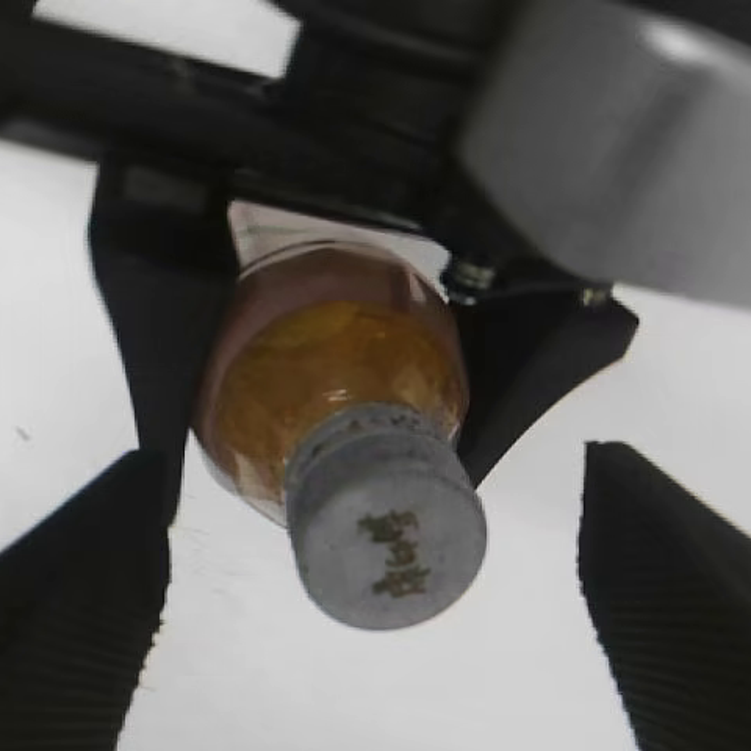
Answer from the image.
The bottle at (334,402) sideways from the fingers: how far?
left: 0.8 centimetres
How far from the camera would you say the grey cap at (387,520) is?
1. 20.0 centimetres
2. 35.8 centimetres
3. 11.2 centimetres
3.
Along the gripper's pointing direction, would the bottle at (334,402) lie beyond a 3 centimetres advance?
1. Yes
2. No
2.
